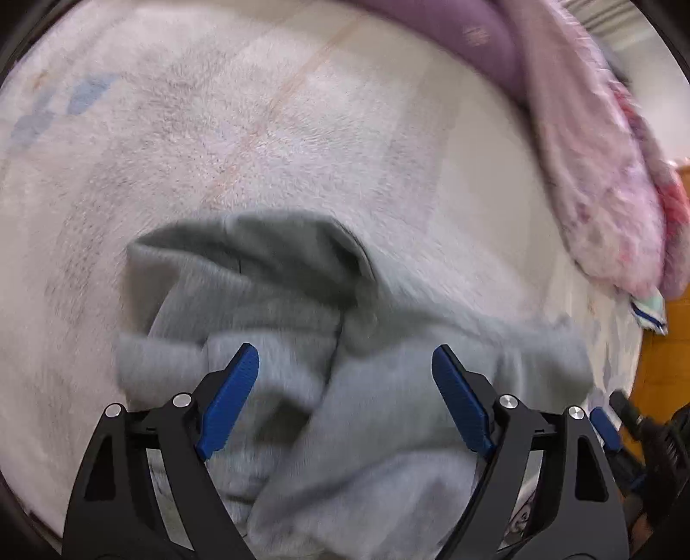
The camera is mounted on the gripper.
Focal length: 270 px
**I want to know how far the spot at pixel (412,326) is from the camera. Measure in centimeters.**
16.2

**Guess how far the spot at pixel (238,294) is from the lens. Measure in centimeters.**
14.3

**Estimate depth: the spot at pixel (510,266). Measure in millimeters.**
234

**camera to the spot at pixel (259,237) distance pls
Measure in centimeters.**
13.9

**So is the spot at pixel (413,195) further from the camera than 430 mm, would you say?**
No.

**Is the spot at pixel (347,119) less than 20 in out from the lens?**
Yes.

